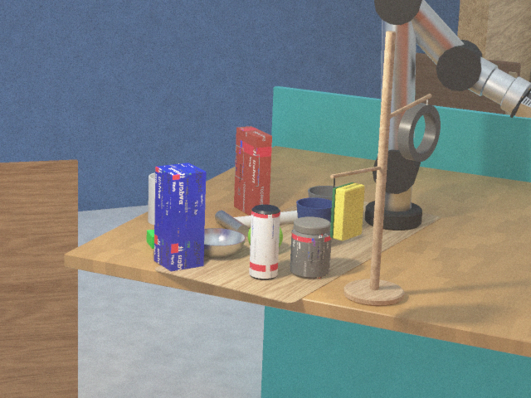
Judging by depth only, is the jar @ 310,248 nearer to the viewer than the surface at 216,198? yes
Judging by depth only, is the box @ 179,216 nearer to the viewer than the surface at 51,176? yes
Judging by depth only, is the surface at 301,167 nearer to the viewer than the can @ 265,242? no
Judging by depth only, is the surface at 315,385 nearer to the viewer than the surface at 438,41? no
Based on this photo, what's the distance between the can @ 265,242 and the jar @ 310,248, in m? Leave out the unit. 0.09
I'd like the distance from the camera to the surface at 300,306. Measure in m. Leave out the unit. 2.38
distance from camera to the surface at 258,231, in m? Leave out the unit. 2.43
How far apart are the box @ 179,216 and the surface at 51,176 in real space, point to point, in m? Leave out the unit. 1.05
